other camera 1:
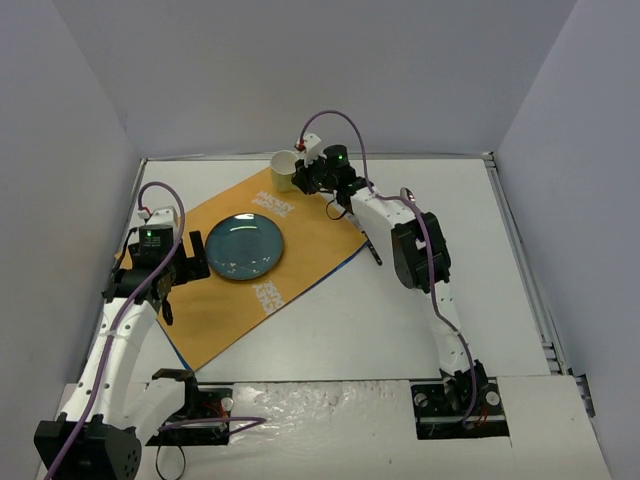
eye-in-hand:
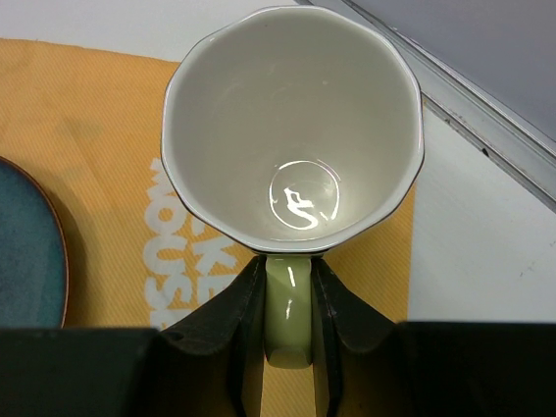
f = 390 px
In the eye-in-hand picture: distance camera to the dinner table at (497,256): 9.2 in
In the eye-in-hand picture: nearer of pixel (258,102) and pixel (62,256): pixel (258,102)
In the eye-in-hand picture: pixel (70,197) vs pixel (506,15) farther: pixel (70,197)
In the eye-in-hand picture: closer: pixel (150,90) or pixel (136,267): pixel (136,267)
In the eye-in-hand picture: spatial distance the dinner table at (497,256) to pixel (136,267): 8.8 in
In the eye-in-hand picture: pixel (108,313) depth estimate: 9.1 in
